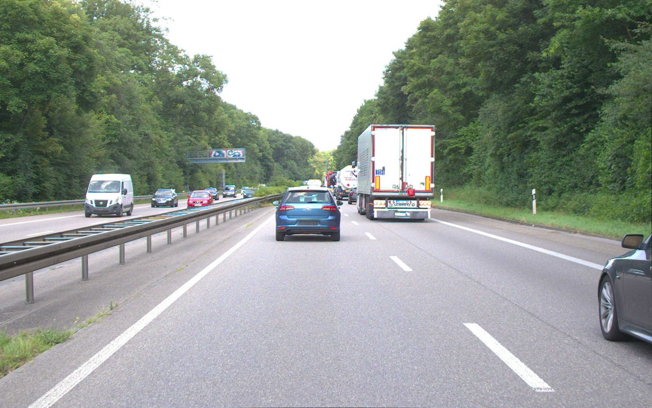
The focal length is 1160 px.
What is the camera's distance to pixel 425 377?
30.1 ft

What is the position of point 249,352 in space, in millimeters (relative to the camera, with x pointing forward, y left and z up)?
(10450, 668, -1360)

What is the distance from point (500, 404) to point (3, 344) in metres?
4.78

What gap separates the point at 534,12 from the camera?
188 ft

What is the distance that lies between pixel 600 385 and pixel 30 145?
66.8m

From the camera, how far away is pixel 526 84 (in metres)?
59.0

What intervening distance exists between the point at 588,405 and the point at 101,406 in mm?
3371

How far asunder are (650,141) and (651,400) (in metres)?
30.9

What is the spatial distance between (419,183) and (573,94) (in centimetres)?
853

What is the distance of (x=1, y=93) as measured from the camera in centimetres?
6836

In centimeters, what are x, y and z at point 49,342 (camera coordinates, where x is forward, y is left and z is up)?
(1084, 255, -132)

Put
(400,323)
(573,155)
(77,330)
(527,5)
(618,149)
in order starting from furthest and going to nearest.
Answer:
(527,5) > (573,155) > (618,149) > (400,323) > (77,330)

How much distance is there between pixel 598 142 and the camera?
46387 millimetres

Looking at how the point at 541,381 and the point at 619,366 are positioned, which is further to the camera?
the point at 619,366

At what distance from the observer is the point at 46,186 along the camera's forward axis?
7457 cm

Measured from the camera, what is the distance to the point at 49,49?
69.8 metres

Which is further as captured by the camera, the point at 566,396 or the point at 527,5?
the point at 527,5

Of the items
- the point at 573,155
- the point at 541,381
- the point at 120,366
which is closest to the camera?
the point at 541,381

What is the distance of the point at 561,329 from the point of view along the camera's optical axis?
1212 centimetres

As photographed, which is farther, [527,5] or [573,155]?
[527,5]

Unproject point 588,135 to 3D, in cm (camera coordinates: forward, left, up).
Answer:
(5089, -1159, 279)

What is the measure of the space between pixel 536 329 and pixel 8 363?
5634mm

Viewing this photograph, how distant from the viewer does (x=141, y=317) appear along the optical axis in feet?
42.6
